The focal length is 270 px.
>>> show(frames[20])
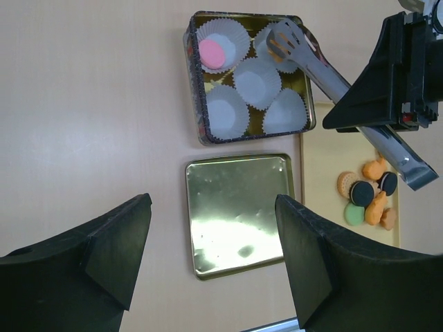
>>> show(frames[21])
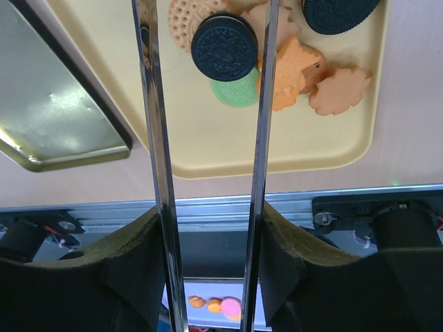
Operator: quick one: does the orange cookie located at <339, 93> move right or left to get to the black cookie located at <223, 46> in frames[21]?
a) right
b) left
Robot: b
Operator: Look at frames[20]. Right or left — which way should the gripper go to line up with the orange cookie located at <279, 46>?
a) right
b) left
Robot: a
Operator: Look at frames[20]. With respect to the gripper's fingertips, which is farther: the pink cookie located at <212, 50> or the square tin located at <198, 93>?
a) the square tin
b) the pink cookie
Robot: b
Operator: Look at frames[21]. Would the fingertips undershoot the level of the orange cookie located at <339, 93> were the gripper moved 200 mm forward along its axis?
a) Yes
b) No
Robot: b
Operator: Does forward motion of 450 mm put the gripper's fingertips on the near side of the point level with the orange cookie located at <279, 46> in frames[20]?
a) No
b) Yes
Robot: a
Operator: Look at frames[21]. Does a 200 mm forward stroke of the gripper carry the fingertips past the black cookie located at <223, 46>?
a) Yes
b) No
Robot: a
